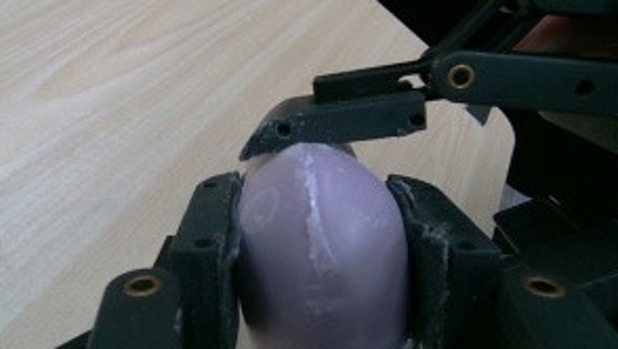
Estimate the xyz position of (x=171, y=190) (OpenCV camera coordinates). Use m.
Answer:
(-0.067, 0.008, 0.217)

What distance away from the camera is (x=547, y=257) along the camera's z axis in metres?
0.118

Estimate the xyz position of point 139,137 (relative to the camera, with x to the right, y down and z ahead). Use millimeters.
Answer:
(-84, -18, 221)

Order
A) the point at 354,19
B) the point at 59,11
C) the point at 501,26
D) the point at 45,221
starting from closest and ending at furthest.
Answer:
the point at 501,26
the point at 45,221
the point at 59,11
the point at 354,19

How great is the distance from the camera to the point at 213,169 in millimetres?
235

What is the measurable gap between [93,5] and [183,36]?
0.052 metres

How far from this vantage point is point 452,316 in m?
0.069

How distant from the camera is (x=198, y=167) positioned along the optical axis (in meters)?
0.231

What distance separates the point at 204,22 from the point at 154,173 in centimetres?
11.7

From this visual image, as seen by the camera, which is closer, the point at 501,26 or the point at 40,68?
the point at 501,26

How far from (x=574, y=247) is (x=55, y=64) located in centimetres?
22.7

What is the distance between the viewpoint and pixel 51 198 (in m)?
0.186

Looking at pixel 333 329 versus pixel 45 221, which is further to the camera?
pixel 45 221

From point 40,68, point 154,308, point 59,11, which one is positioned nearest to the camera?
point 154,308

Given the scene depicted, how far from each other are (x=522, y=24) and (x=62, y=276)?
0.580ft

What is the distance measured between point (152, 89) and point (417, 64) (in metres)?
0.175

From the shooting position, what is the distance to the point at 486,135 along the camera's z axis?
387mm

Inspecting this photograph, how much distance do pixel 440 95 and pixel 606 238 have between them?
0.059 meters

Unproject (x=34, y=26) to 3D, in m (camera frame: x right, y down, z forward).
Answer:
(-0.138, -0.075, 0.220)

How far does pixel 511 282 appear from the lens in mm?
68

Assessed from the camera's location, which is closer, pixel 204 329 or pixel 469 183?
pixel 204 329

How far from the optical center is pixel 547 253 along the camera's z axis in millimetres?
120

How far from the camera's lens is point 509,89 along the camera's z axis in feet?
0.306
